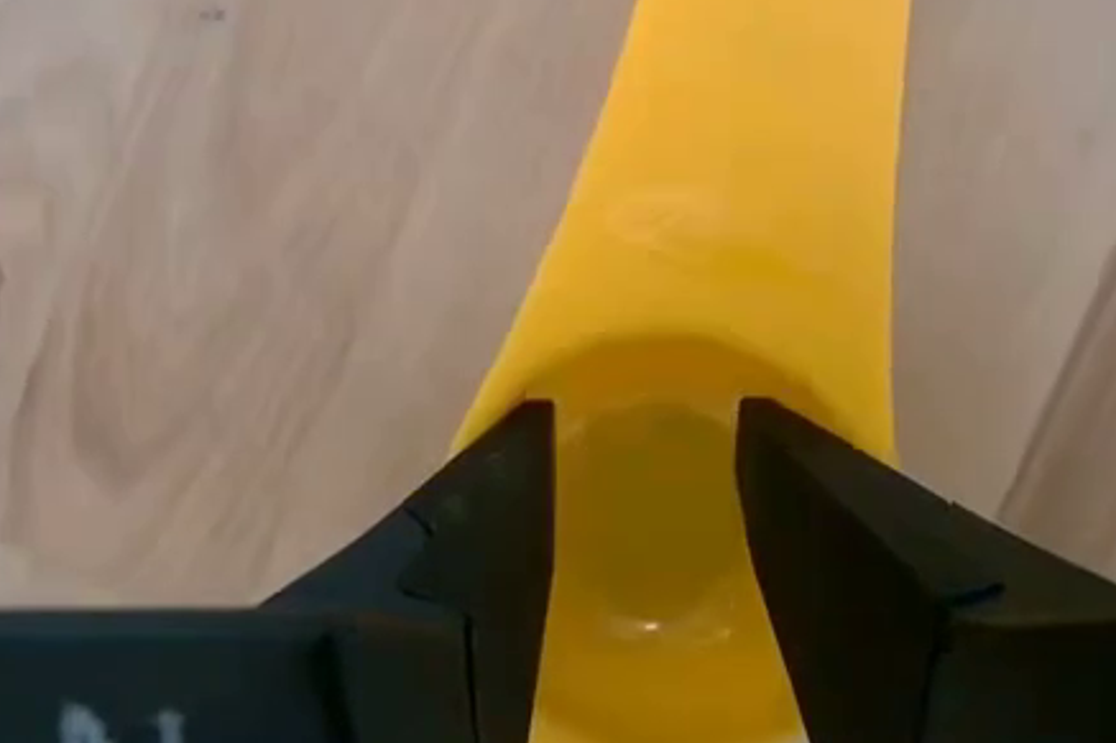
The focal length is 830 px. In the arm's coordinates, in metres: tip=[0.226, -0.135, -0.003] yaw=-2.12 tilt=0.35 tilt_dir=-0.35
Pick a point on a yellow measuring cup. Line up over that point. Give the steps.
Yellow measuring cup: at (706, 300)
Spot straight below the gripper: (649, 439)
Error right in the image ≈ 0.008 m
Error up in the image ≈ 0.019 m
Image right, in the arm's axes = (cos(yaw), sin(yaw)) = (cos(-2.12), sin(-2.12)) = (-0.522, -0.853)
Image up, in the arm's axes = (-sin(yaw), cos(yaw)) = (0.853, -0.522)
Move = error right * image right + error up * image up = 0.008 * (-0.522, -0.853) + 0.019 * (0.853, -0.522) = (0.012, -0.017) m
New position = tip + move = (0.226, -0.135) + (0.012, -0.017) = (0.238, -0.152) m
Length of the move = sqrt(0.012^2 + (-0.017)^2) = 0.021 m
Lined up before moving (within 0.02 m)? 0.021 >= 0.02, so no
